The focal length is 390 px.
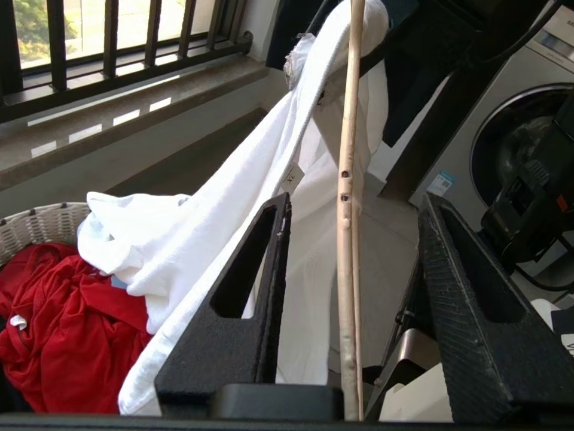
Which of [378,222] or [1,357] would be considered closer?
[1,357]

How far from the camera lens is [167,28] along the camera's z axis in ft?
3.552

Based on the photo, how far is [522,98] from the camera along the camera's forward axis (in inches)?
45.36

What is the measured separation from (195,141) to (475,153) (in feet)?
3.066

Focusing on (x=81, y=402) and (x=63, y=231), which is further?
(x=63, y=231)

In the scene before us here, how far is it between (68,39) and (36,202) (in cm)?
35.4

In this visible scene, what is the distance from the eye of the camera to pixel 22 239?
624mm

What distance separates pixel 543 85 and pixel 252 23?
94.9cm

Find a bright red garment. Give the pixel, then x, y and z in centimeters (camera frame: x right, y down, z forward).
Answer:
(57,318), at (-28.8, 12.9, 51.0)

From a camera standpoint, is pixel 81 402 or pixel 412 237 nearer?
pixel 81 402

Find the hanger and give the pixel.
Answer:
(348, 179)

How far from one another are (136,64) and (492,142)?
1110mm

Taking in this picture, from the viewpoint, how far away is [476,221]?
142.5 centimetres

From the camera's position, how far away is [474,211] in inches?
55.75

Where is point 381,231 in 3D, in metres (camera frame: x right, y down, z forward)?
(0.346, 0.058, 1.390)

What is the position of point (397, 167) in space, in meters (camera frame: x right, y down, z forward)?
(0.438, -0.190, 1.501)

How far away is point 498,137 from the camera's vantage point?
4.100ft

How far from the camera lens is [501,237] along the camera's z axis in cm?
51.0

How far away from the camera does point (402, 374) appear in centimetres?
46.4
